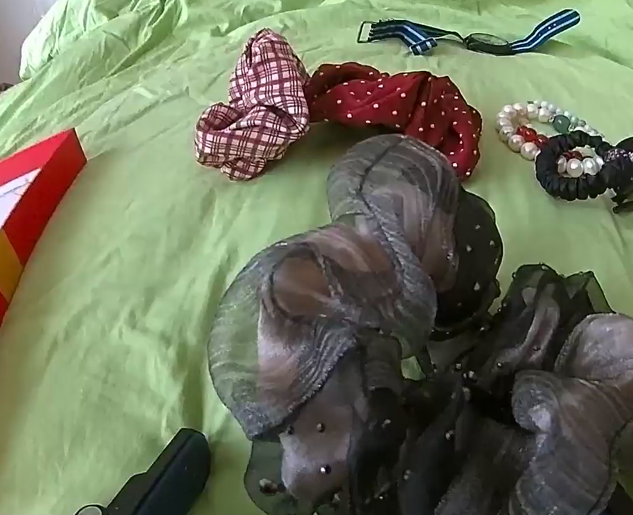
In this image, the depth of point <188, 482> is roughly 83 millimeters.
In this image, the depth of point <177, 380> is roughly 114 millimeters.
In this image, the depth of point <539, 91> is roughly 227 millimeters.
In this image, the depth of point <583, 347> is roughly 62 millimeters.
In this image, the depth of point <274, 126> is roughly 142 millimeters.
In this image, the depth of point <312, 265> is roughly 75 millimeters.
